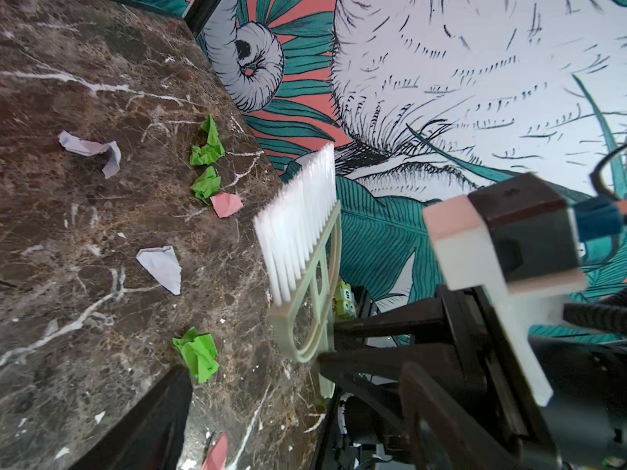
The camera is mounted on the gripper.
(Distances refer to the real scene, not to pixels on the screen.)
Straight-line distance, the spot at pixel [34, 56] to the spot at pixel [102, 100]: 7.0 cm.
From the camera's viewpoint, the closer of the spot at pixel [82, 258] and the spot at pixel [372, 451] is the spot at pixel [82, 258].
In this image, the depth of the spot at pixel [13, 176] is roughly 22.4 cm.
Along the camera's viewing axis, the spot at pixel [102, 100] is 31.9 cm out.
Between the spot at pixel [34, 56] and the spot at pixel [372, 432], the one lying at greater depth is the spot at pixel [372, 432].
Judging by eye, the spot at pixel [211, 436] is 28.9 cm from the camera.
